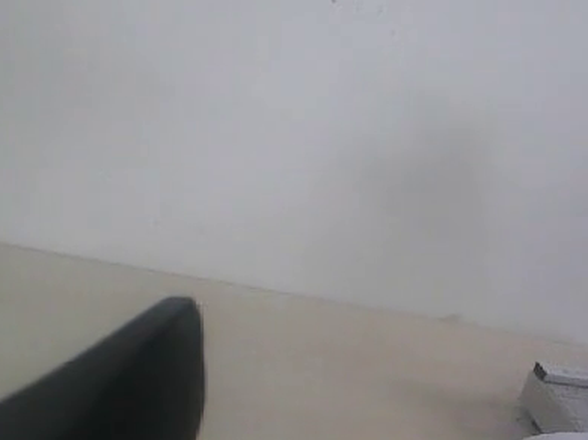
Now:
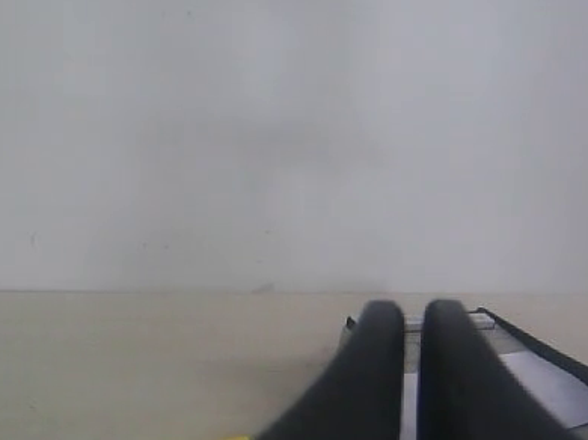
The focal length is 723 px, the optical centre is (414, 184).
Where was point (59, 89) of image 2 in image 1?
[302, 108]
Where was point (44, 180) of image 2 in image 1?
[277, 188]
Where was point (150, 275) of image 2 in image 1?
[351, 288]
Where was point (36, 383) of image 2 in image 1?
[252, 374]
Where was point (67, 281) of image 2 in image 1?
[281, 282]
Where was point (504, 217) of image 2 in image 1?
out of view
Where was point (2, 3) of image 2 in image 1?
[268, 27]
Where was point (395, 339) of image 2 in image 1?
on the gripper
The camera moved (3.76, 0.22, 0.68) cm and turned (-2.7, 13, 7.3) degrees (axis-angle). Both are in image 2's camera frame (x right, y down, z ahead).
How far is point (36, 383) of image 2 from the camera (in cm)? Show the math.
In image 1: (252, 374)
Lens distortion: too large to triangulate
Depth by eye ≈ 51.7 cm
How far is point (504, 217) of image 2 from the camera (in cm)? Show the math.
In image 1: out of view, so can't triangulate
Depth by eye ≈ 90.3 cm
